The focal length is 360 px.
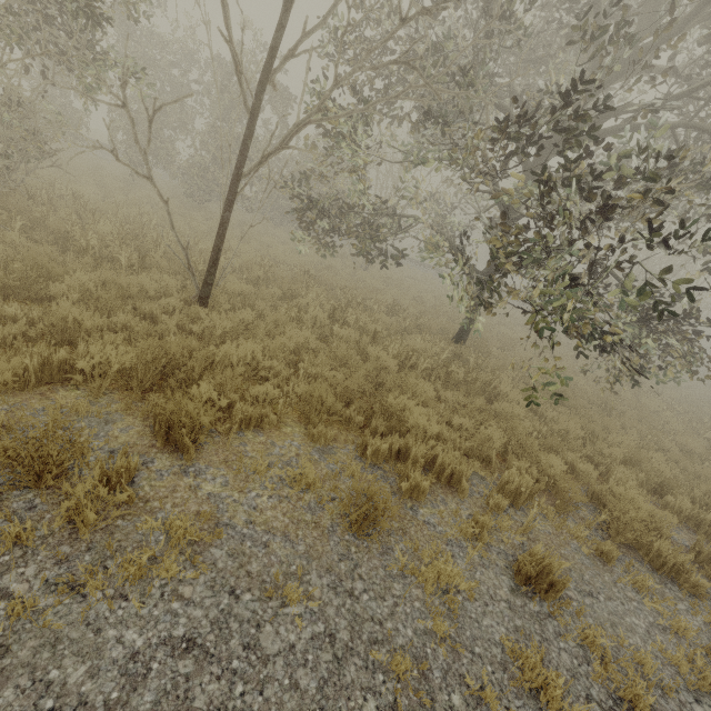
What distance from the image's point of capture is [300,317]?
28.6 feet

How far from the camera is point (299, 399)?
18.6 feet

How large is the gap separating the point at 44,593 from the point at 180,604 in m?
0.83

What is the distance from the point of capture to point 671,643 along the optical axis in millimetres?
3857

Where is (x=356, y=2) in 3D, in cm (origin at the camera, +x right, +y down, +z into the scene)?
(1, -680, 685)

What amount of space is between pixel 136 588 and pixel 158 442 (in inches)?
58.0

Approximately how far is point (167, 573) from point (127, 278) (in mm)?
5124

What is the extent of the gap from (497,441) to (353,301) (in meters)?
5.69

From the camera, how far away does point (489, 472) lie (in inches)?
222

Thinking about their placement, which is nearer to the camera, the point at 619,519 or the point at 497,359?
the point at 619,519

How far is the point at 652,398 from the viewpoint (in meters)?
14.4

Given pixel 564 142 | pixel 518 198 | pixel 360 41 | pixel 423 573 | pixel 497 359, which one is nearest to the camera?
pixel 423 573

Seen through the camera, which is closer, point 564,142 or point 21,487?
point 21,487

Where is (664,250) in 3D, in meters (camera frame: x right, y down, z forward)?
(3.48, -1.18, 4.00)

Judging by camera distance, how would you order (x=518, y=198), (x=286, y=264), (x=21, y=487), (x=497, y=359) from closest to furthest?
1. (x=21, y=487)
2. (x=518, y=198)
3. (x=497, y=359)
4. (x=286, y=264)

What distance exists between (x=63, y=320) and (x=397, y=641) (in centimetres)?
527

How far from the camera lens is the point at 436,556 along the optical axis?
3533 mm

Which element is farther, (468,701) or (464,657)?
(464,657)

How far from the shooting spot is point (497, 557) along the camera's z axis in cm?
405

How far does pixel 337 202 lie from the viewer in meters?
10.8

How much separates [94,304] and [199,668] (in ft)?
16.7

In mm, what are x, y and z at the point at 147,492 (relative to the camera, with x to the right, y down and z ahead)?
(-1872, 1233, 3195)

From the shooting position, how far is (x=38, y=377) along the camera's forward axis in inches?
154
